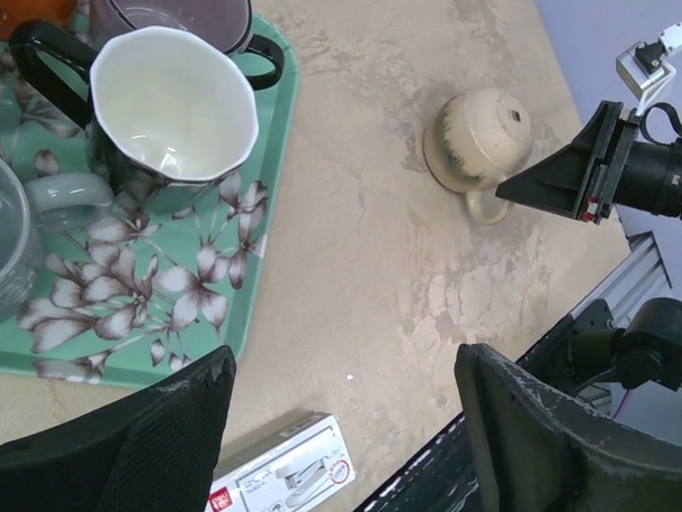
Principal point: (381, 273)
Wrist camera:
> In the camera's frame, with x right, y down, z forward, what is the (x, y, z) position of the glazed beige ceramic mug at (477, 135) in inches?
(3.5, -5.0, 17.5)
